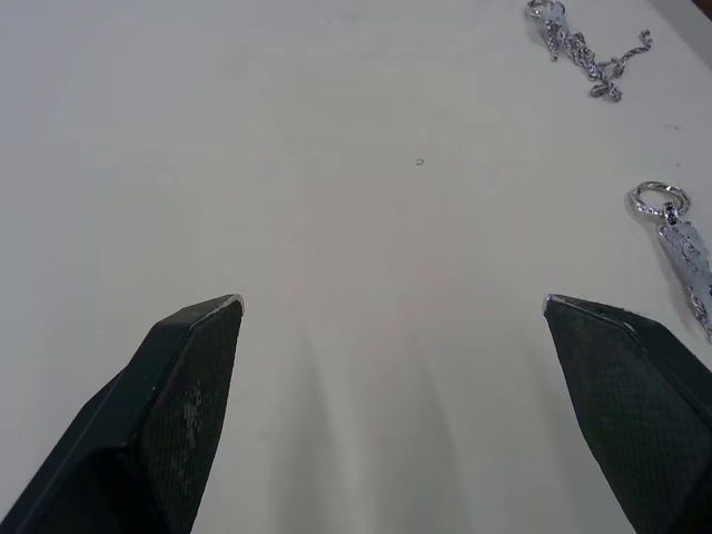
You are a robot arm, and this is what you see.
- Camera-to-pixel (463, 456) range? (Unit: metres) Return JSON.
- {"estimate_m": 0.129}
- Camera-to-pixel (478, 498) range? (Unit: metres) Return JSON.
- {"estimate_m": 0.122}
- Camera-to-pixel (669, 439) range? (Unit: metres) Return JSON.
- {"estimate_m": 0.061}
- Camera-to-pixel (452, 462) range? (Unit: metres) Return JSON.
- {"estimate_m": 0.129}
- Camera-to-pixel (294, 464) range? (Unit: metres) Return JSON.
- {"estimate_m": 0.132}
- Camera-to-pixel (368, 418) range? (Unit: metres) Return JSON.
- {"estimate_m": 0.138}
